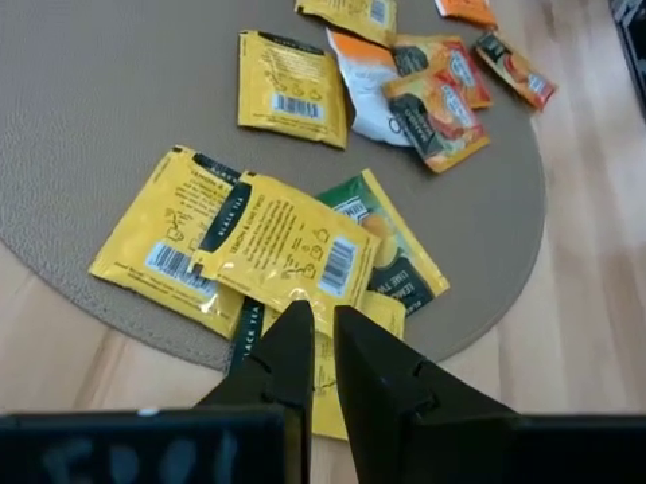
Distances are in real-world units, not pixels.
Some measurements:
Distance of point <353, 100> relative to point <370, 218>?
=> Around 7.5cm.
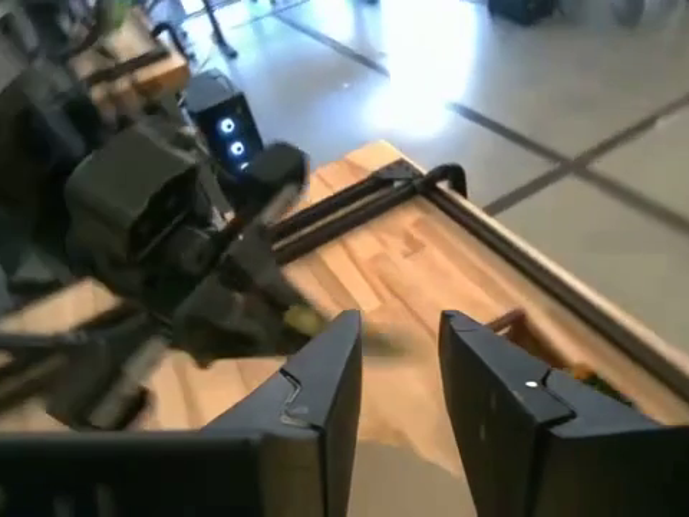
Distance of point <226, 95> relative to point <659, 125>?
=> Around 195.5cm.
